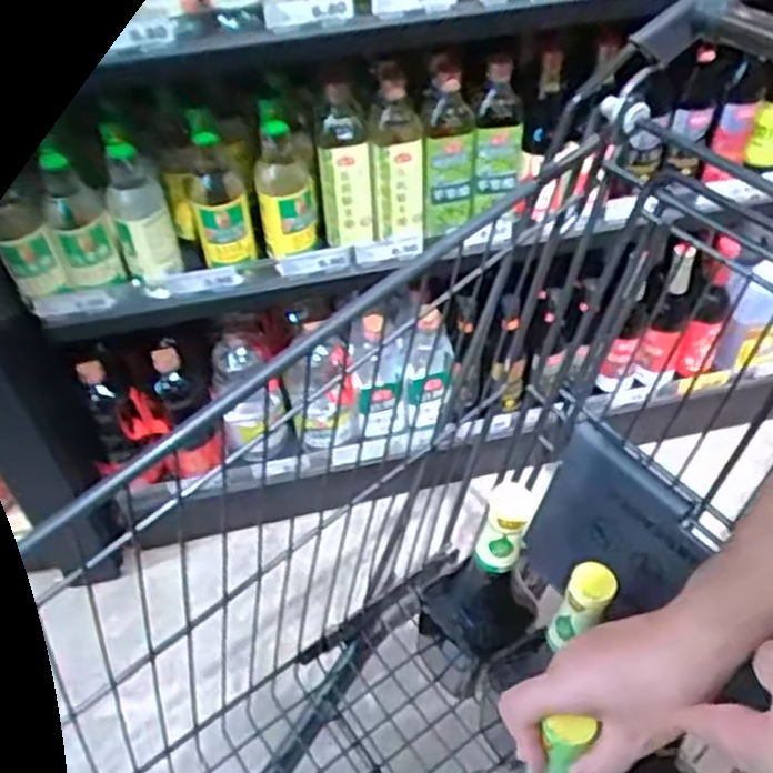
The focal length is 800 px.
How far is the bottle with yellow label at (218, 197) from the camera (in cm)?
94.1
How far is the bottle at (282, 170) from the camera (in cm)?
96.9
